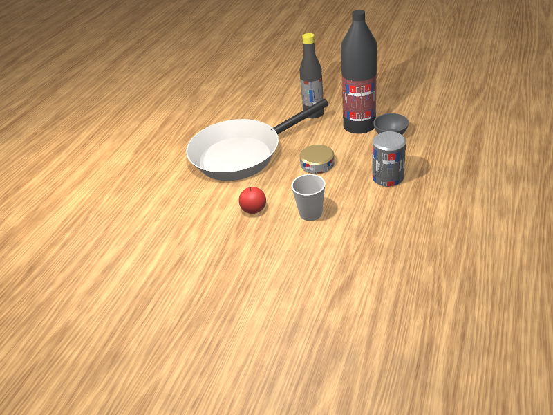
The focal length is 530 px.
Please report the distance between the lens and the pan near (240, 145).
1.43 m
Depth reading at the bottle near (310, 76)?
1.42 m
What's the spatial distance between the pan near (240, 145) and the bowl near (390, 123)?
0.41 m
